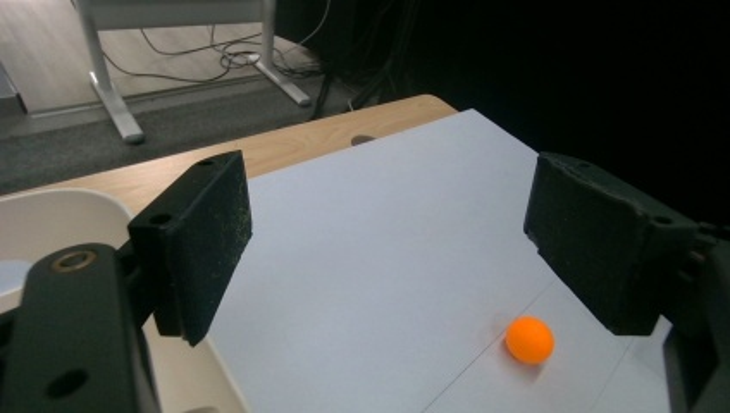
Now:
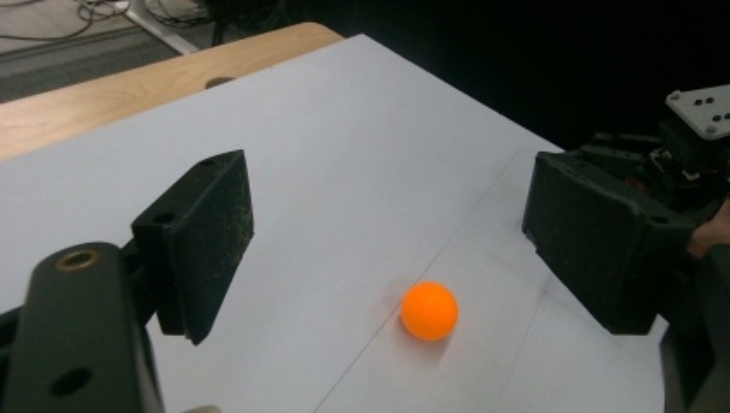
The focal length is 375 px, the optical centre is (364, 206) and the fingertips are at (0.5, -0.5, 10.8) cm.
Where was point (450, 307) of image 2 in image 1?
[547, 338]
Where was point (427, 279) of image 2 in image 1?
[529, 314]
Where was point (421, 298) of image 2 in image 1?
[523, 328]
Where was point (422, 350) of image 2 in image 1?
[521, 371]
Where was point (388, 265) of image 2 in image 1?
[493, 301]
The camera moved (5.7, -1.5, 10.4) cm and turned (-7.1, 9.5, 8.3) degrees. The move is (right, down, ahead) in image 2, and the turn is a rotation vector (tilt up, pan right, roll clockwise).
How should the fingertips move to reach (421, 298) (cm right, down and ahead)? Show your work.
In image 1: (523, 328)
Lens distortion: small
Corrected for the turn = (523, 328) rotated by (7.1, -9.5, -8.3) degrees = (462, 256)
Parallax in y = 256 - 298 = -42 px
Pixels from centre = 256 - 206 = 50 px
Depth = (focal length * move down - pixels from centre * move ahead) / parallax = (375 * (-1.5) - 50 * 10.4) / (-42) = (-562.5 - 520) / (-42) = -1082.5 / (-42) = 25.8 cm
Right of the camera = (x - centre x) * depth / focal length = (421 - 364) * 25.8 / 375 = 3.9 cm
Down from the camera = (y - centre y) * depth / focal length = (298 - 206) * 25.8 / 375 = 6.3 cm
From the fingertips = (right, down, depth) - fingertips = (3.9, 6.3, 25.8) - (0.5, -0.5, 10.8) = (3.4, 6.8, 15.0) cm
Between the fingers? no
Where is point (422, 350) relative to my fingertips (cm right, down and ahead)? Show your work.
In image 1: (521, 371)
Lens distortion: small
Corrected for the turn = (521, 371) rotated by (7.1, -9.5, -8.3) degrees = (464, 293)
Parallax in y = 293 - 350 = -57 px
Pixels from centre = 293 - 206 = 87 px
Depth = (focal length * move down - pixels from centre * move ahead) / parallax = (375 * (-1.5) - 87 * 10.4) / (-57) = (-562.5 - 904.8) / (-57) = -1467.3 / (-57) = 25.7 cm
Right of the camera = (x - centre x) * depth / focal length = (422 - 364) * 25.7 / 375 = 4.0 cm
Down from the camera = (y - centre y) * depth / focal length = (350 - 206) * 25.7 / 375 = 9.9 cm
From the fingertips = (right, down, depth) - fingertips = (4.0, 9.9, 25.7) - (0.5, -0.5, 10.8) = (3.5, 10.4, 14.9) cm
Between the fingers? no
